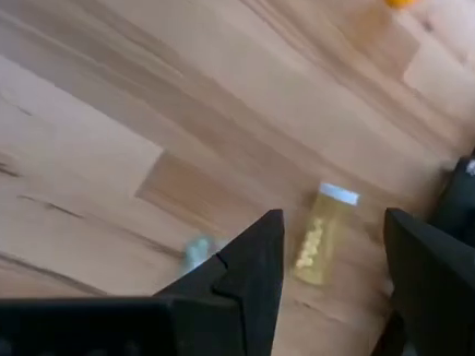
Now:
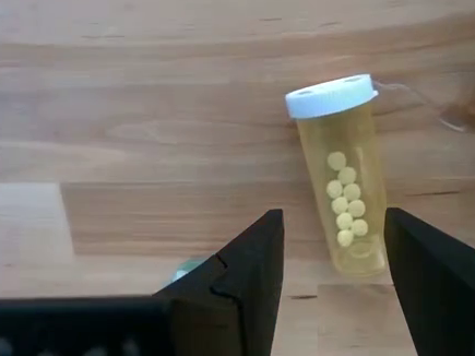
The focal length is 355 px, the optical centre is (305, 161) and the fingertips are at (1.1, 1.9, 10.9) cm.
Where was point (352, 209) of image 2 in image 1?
[310, 250]
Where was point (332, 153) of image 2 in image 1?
[318, 218]
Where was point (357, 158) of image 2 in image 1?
[327, 227]
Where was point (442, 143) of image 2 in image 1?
[360, 241]
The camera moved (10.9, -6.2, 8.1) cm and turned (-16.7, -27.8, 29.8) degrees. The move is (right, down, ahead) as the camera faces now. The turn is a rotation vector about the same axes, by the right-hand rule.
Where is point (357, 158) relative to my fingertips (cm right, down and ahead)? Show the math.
Match in image 1: (327, 227)
Lens distortion: small
Corrected for the turn = (327, 227) rotated by (16.7, 27.8, -29.8) degrees = (521, 54)
Parallax in x = 521 - 357 = 164 px
Pixels from centre = 521 - 305 = 216 px
Depth = (focal length · move right - pixels from centre · move ahead) / parallax = (355 · 10.9 - 216 · 8.1) / 164 = (3869.5 - 1749.6) / 164 = 2119.9 / 164 = 12.9 cm
Right of the camera = (x - centre x) · depth / focal length = (357 - 305) · 12.9 / 355 = 1.9 cm
Down from the camera = (y - centre y) · depth / focal length = (158 - 161) · 12.9 / 355 = -0.1 cm
Offset = (right, down, depth) - fingertips = (1.9, -0.1, 12.9) - (1.1, 1.9, 10.9) = (0.8, -2.0, 2.0) cm
Between the fingers? no
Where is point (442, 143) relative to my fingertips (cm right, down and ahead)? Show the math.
Match in image 1: (360, 241)
Lens distortion: small
Corrected for the turn = (360, 241) rotated by (16.7, 27.8, -29.8) degrees = (573, 46)
Parallax in x = 573 - 442 = 131 px
Pixels from centre = 573 - 305 = 268 px
Depth = (focal length · move right - pixels from centre · move ahead) / parallax = (355 · 10.9 - 268 · 8.1) / 131 = (3869.5 - 2170.8) / 131 = 1698.7 / 131 = 13.0 cm
Right of the camera = (x - centre x) · depth / focal length = (442 - 305) · 13.0 / 355 = 5.0 cm
Down from the camera = (y - centre y) · depth / focal length = (143 - 161) · 13.0 / 355 = -0.7 cm
Offset = (right, down, depth) - fingertips = (5.0, -0.7, 13.0) - (1.1, 1.9, 10.9) = (3.9, -2.6, 2.1) cm
Between the fingers? no
